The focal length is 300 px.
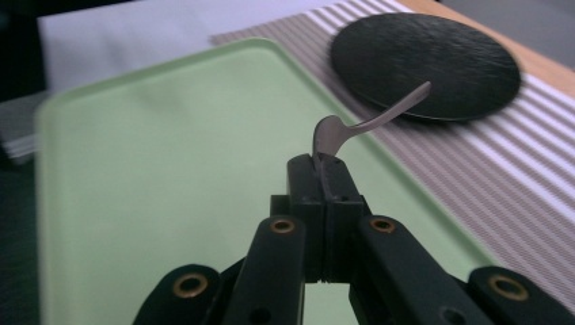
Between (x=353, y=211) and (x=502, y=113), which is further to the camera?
(x=502, y=113)

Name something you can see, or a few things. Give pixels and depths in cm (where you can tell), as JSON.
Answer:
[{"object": "round black plate", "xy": [435, 61], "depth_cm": 34.3}, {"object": "spoon", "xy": [360, 125]}, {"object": "green tray", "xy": [168, 168], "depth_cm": 26.0}]

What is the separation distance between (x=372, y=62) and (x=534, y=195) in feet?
0.663

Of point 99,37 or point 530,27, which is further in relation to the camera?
point 530,27

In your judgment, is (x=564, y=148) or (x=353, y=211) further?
(x=564, y=148)

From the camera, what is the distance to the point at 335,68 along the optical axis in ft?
1.063

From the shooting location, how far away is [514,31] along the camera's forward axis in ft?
1.824

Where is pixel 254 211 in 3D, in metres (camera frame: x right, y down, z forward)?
(-0.026, 0.039, 0.233)

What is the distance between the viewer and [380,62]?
13.35 inches

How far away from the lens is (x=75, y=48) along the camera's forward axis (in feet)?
1.244

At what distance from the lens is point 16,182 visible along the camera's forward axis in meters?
0.277

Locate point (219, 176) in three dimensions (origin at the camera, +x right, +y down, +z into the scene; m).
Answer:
(-0.058, 0.013, 0.254)

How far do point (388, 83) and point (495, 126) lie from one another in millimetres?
113

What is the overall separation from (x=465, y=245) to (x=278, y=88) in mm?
229

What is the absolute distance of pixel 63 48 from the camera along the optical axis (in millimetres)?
379

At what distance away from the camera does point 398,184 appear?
0.804ft

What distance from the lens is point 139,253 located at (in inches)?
8.36

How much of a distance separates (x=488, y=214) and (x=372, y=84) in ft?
0.538
